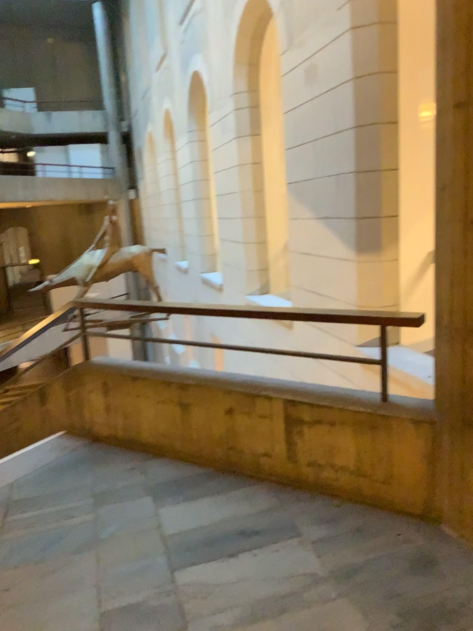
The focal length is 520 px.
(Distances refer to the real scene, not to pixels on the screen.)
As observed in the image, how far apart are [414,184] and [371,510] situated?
3.20 metres

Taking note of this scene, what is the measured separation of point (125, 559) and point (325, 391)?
1.23 metres

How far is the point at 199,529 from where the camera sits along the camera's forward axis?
2.47 meters

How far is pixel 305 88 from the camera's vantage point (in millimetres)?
4961

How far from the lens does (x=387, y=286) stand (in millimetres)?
4746

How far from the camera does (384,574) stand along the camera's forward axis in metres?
2.08

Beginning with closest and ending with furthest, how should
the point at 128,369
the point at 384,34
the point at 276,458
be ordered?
the point at 276,458 < the point at 128,369 < the point at 384,34

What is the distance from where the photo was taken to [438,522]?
2373 millimetres

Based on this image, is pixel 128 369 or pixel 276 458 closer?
pixel 276 458

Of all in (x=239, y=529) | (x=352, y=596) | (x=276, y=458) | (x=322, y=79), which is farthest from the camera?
(x=322, y=79)

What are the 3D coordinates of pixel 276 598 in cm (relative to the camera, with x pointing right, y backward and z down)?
(15, -200, 111)

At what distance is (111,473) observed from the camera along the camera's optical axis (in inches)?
122

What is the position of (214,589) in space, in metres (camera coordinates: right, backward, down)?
(-0.08, -2.08, 1.12)

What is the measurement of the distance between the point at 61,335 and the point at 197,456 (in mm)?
1543

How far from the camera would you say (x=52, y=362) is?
3.99 meters

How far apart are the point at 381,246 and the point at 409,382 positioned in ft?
4.50

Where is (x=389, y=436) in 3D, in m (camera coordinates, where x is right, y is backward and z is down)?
(0.73, -2.48, 0.61)

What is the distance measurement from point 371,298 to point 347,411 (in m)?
2.33

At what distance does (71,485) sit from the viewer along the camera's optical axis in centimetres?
297

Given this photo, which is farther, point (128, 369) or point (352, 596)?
point (128, 369)

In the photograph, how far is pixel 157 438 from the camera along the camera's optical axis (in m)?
3.33

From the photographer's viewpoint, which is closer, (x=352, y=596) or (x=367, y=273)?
(x=352, y=596)

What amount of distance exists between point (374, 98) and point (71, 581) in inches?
161
